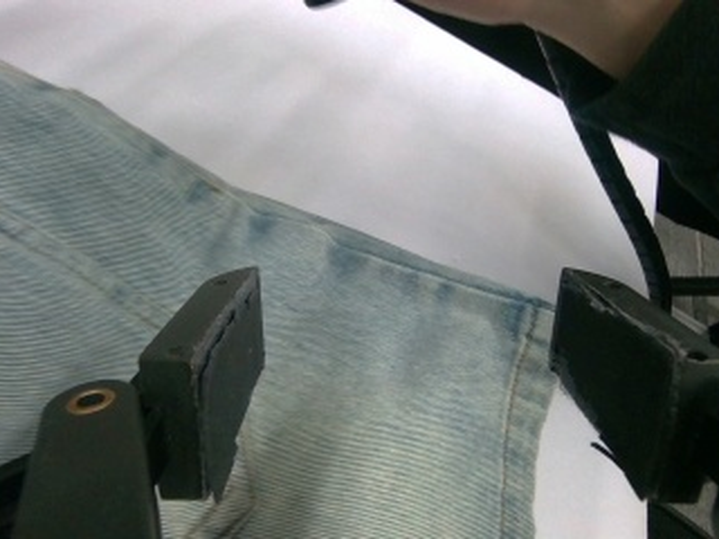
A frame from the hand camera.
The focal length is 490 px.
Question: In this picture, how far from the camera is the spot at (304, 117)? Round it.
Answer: Roughly 27 centimeters.

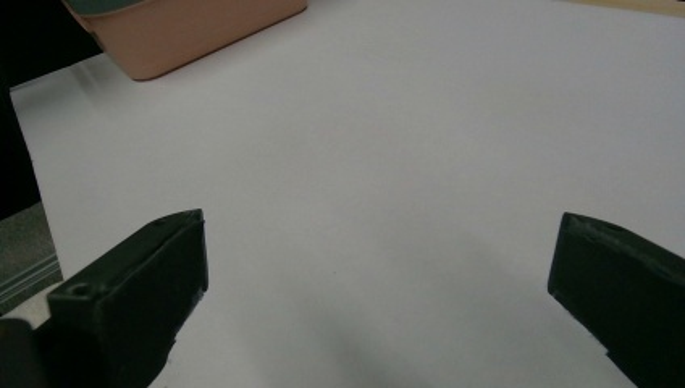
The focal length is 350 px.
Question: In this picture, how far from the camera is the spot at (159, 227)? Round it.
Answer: Roughly 8 centimeters.

